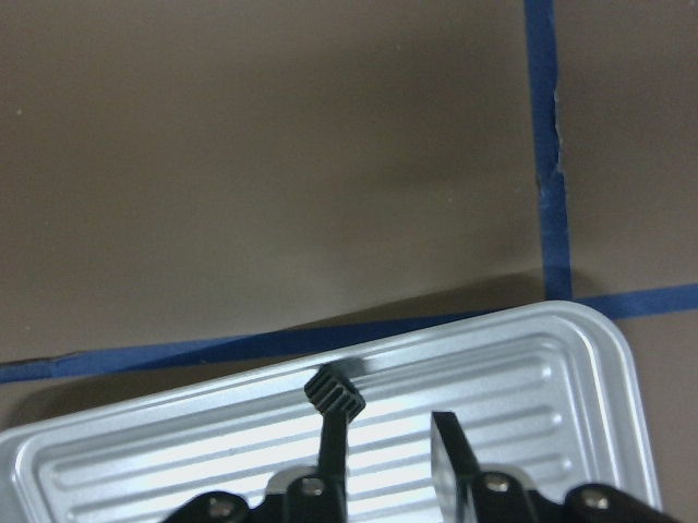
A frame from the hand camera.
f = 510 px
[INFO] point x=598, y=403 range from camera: 19 centimetres.
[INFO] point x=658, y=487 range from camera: 20 centimetres.
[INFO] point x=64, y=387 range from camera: 21 centimetres.
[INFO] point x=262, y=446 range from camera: 20 centimetres.
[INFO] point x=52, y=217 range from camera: 20 centimetres.
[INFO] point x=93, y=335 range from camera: 20 centimetres.
